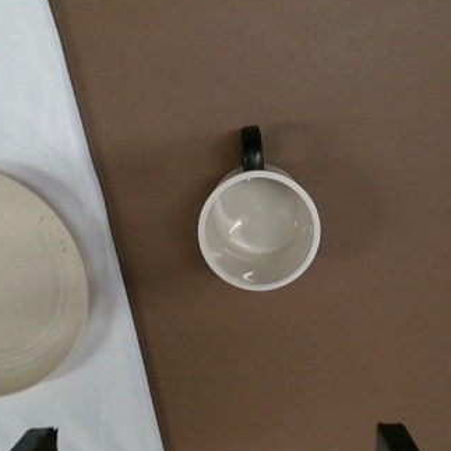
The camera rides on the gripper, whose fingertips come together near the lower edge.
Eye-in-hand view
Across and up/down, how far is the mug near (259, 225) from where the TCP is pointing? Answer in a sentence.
It needs 19 millimeters to the right and 32 millimeters up.
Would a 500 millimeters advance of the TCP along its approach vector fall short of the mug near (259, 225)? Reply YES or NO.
NO
